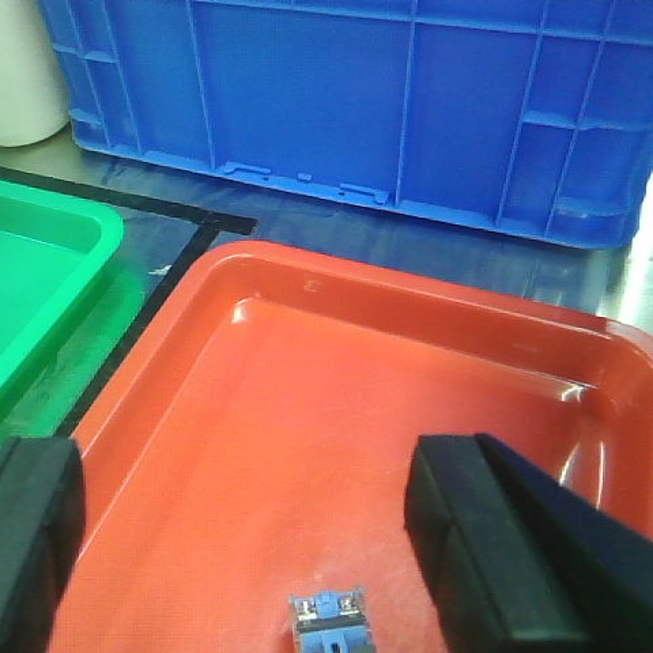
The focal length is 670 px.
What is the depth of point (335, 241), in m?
0.447
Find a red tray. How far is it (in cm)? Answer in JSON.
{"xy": [246, 442], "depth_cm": 34.6}
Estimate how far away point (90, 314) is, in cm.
42.2
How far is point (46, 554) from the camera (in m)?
0.090
